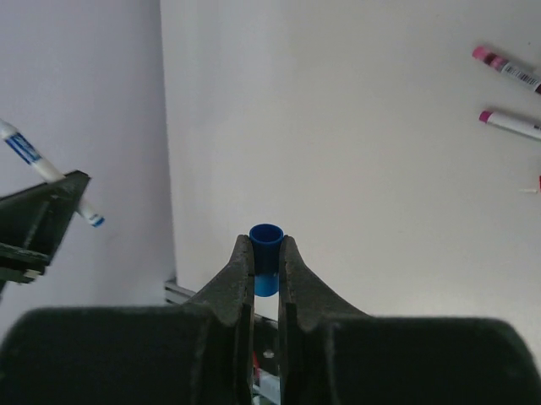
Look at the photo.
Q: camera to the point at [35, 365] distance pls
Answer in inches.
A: 1.2 inches
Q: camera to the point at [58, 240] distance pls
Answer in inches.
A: 11.9 inches
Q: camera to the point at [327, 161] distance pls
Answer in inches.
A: 16.0 inches
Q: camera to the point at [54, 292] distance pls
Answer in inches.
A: 25.6 inches
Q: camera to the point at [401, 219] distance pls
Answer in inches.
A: 13.3 inches
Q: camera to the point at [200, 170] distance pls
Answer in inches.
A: 25.2 inches
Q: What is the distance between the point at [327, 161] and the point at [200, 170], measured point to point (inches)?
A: 12.3 inches
